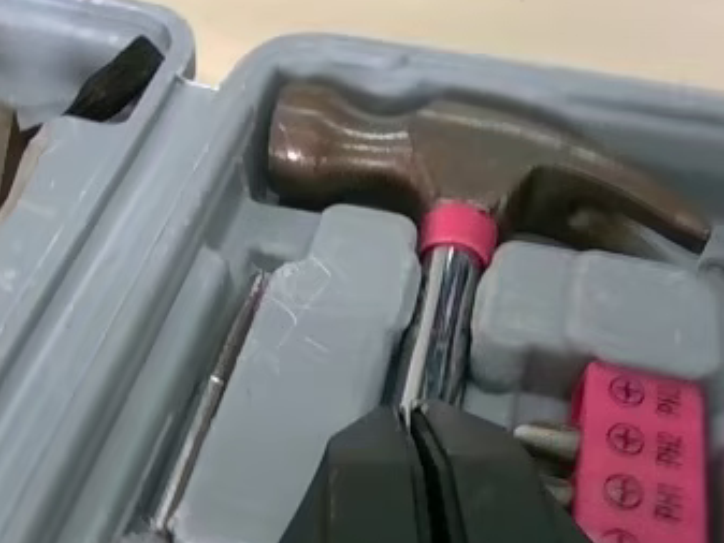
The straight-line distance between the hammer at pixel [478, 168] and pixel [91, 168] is 6cm.
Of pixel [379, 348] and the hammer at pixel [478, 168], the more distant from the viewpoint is the hammer at pixel [478, 168].
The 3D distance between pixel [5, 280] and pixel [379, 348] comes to 6cm.
